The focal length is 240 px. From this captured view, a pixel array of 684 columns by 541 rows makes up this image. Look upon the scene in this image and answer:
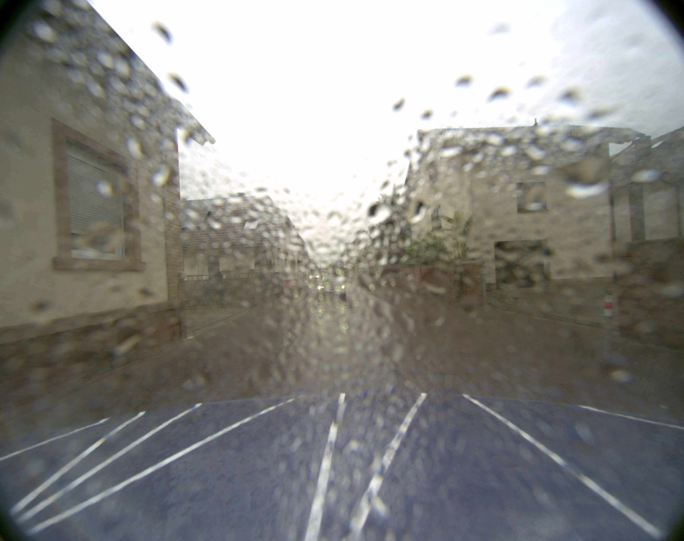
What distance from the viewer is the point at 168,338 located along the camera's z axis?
5241 millimetres

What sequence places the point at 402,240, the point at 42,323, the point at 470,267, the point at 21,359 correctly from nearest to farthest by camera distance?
1. the point at 21,359
2. the point at 42,323
3. the point at 470,267
4. the point at 402,240

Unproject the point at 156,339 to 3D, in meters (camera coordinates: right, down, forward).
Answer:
(-3.81, 1.34, 4.89)

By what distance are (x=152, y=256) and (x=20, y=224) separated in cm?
204

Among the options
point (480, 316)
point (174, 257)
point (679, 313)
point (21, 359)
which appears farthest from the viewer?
point (480, 316)

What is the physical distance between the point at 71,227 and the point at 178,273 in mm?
2139

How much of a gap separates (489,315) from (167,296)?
9067 mm

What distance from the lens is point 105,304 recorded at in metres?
3.92

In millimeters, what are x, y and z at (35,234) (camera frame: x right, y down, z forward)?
(-3913, -490, 3053)

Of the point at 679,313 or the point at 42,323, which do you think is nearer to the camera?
the point at 42,323

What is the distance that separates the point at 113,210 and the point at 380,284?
69.8ft

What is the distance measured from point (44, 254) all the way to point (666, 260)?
8.88 metres

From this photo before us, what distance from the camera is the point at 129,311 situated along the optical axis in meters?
4.35

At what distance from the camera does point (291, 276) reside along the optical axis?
67.3ft

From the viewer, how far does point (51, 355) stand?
311cm

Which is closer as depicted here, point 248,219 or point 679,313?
point 679,313

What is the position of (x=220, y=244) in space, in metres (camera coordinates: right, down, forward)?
(-8.67, -2.04, 16.93)

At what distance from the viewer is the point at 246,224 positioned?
61.5ft

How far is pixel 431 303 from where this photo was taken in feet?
34.3

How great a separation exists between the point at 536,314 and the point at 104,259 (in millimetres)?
10791

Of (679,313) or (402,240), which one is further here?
(402,240)

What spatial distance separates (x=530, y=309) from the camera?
7880mm

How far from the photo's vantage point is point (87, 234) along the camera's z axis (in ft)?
12.6
